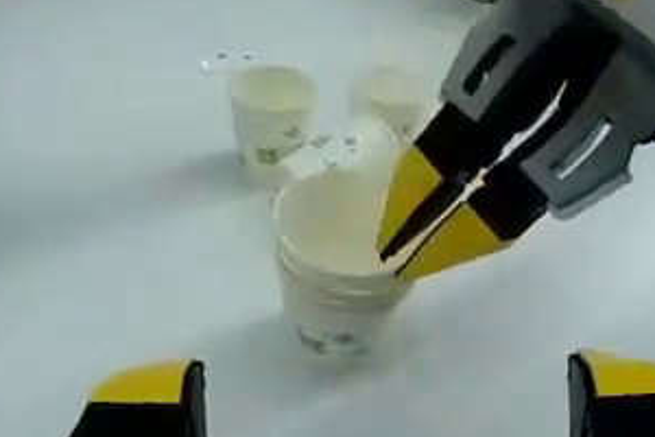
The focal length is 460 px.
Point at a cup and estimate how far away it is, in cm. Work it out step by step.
Pixel: (271, 95)
Opposite edges: (272, 66), (272, 182)
Apparent span = 182 - 66 = 116 px
Actual span ≈ 9.8 cm
Distance from the camera = focal length × actual span / apparent span = 460 × 9.8 / 116 = 38.9 cm
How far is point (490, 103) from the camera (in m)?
0.175
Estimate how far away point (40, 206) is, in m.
0.311
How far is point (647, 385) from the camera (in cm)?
8.0
